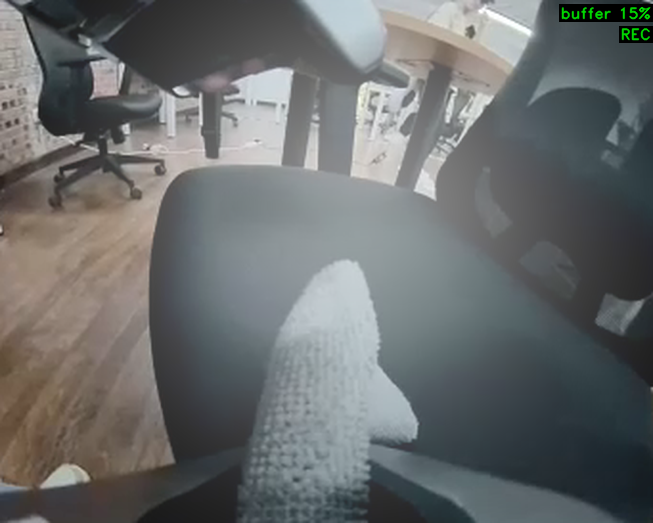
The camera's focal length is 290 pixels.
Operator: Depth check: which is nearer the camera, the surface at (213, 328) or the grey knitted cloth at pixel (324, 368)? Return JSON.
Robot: {"result": "grey knitted cloth at pixel (324, 368)"}
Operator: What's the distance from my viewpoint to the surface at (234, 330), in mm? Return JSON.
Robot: {"result_mm": 155}
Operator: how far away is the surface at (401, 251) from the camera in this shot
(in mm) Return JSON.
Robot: {"result_mm": 283}
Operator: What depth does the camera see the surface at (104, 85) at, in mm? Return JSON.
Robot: {"result_mm": 1836}
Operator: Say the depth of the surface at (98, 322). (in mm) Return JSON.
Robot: {"result_mm": 641}
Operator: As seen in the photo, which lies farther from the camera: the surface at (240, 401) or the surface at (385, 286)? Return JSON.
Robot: {"result": "surface at (385, 286)"}
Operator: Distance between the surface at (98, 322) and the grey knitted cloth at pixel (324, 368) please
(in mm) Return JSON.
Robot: {"result_mm": 841}
